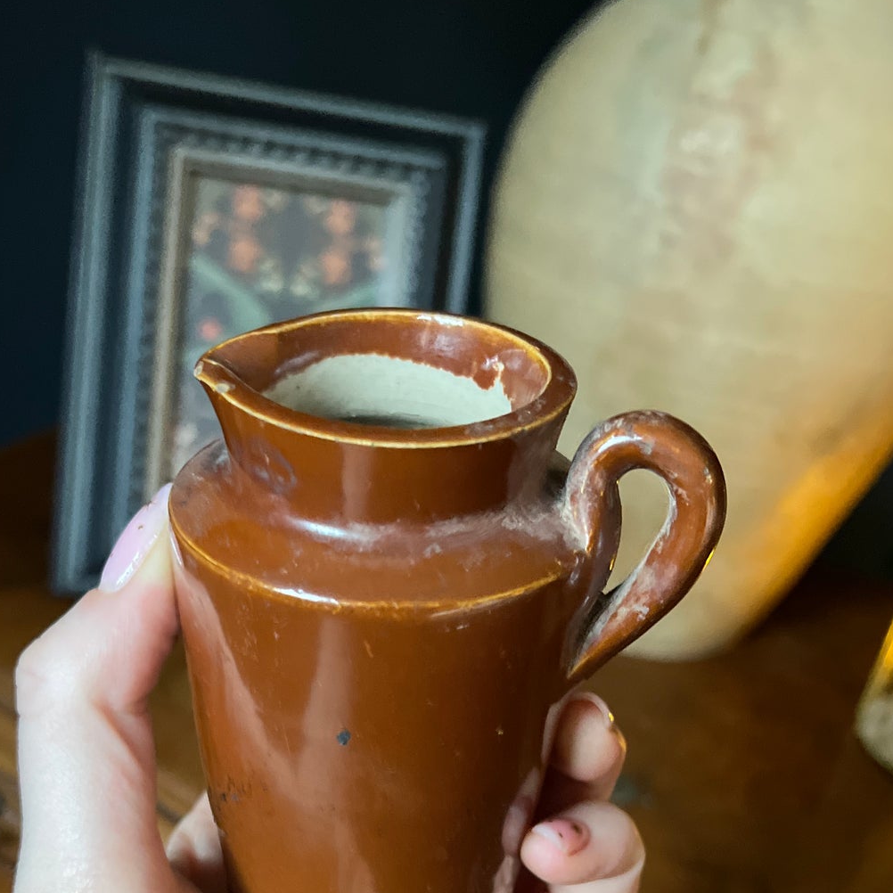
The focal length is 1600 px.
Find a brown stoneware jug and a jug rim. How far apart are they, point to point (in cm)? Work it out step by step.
Brown stoneware jug: pixel (402, 621), depth ≈ 20.8 cm
Jug rim: pixel (393, 345), depth ≈ 23.0 cm
Gap across the image ≈ 4.0 cm
Depth gap = 23.0 - 20.8 = 2.2 cm
Straight-line distance = √(gap across the image² + depth gap²) = √(4.0² + 2.2²) = 4.6 cm
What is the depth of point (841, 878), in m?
0.307
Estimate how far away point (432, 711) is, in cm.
21.7
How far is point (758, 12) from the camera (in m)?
0.298
